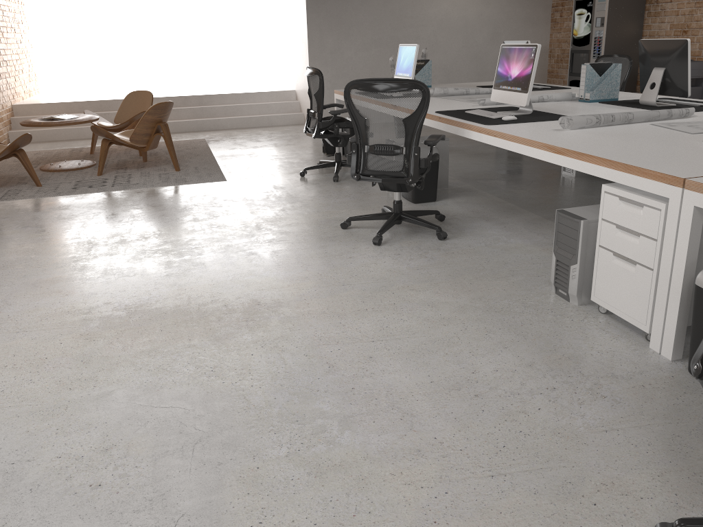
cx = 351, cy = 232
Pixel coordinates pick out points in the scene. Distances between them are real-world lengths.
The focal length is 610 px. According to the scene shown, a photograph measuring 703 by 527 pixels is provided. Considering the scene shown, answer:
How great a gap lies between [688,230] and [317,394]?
159 centimetres

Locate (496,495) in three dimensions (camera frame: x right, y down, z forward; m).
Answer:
(0.44, 0.79, 1.84)

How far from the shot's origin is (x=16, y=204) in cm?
542

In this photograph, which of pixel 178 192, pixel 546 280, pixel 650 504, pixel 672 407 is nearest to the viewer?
pixel 650 504

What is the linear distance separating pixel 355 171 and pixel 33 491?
2.72 meters

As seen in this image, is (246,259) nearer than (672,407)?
No

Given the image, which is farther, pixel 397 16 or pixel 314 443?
pixel 397 16

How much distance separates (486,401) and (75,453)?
148 cm

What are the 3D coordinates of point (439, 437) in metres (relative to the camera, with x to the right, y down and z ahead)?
(0.30, 0.71, 2.11)

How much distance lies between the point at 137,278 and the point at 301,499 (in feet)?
7.12

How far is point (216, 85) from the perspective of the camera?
12.3 metres

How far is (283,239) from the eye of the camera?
4.27m

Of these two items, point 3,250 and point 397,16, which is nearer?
point 3,250

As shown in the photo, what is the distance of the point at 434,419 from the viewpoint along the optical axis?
221cm

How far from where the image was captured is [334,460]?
2.01 meters

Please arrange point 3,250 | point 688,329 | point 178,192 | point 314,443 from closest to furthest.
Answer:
point 314,443, point 688,329, point 3,250, point 178,192

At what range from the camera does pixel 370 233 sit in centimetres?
433

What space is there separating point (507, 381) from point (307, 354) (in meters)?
0.86

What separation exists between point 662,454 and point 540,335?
863mm

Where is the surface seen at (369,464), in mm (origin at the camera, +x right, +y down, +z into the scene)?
(59, 757, 1987)

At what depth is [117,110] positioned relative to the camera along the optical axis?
32.1 feet

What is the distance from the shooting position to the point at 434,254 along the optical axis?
3886 mm

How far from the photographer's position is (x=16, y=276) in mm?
3710
